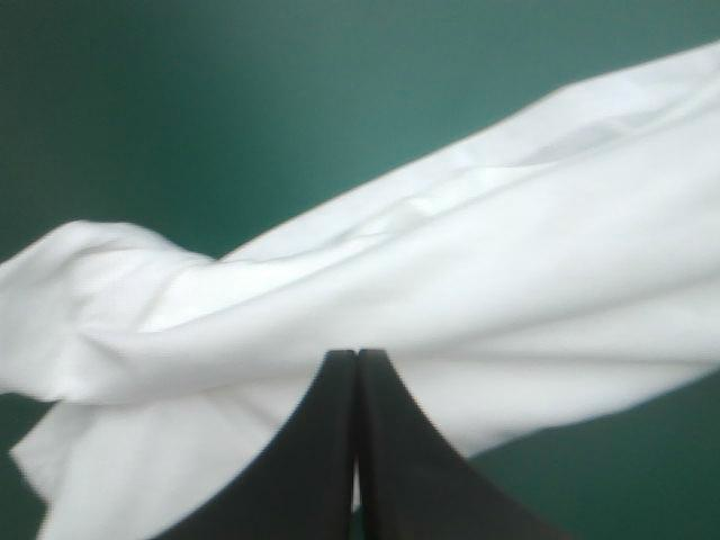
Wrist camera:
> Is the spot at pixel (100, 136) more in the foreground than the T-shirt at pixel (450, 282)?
no
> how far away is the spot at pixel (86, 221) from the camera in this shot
about 26.5 cm
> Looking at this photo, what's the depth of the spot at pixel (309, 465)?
about 7.4 cm
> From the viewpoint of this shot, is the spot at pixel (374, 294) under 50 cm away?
yes
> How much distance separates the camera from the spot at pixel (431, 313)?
about 22.4 cm
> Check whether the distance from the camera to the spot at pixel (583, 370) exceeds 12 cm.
yes
